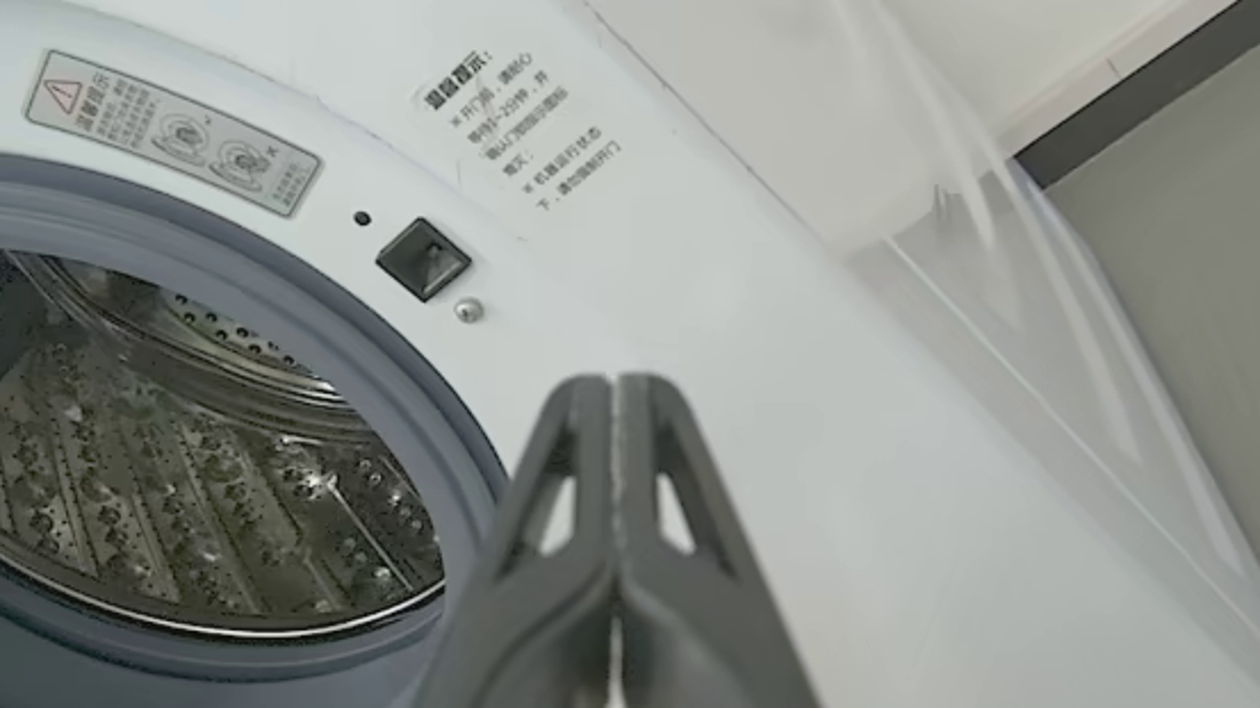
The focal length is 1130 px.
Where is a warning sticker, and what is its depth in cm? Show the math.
Position in the image: (94, 103)
Opposite edges: (38, 82), (309, 184)
Size in pixels = √((309 - 38)² + (184 - 82)²) = 290 px
True size ≈ 8.1 cm
Distance from the camera = focal length · true size / size in pixels = 1130 · 8.1 / 290 = 31.6 cm
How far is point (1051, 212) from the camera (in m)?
0.835
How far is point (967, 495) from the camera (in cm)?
36.9
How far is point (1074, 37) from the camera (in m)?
0.885
